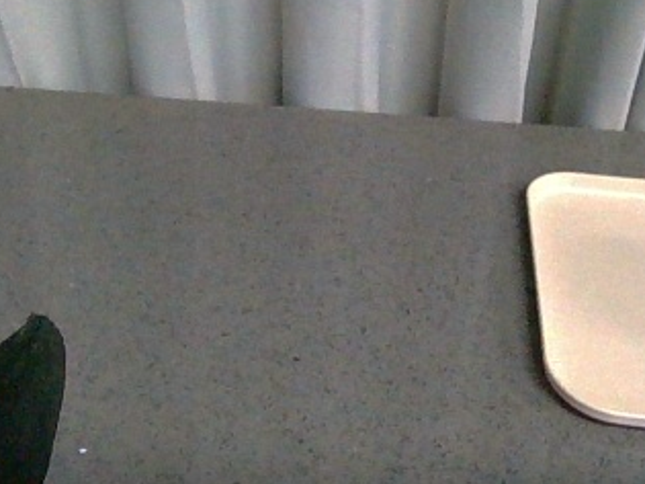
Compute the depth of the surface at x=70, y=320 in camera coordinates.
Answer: 469 mm
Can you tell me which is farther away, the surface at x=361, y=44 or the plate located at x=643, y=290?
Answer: The surface at x=361, y=44
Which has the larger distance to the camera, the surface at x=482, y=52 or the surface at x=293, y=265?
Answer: The surface at x=482, y=52
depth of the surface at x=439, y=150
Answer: 648 mm
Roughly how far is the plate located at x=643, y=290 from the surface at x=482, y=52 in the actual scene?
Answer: 242 mm
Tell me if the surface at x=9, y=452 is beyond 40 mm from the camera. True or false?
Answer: True
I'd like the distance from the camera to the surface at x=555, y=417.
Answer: 416 mm
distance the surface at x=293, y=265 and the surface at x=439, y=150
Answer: 192 mm
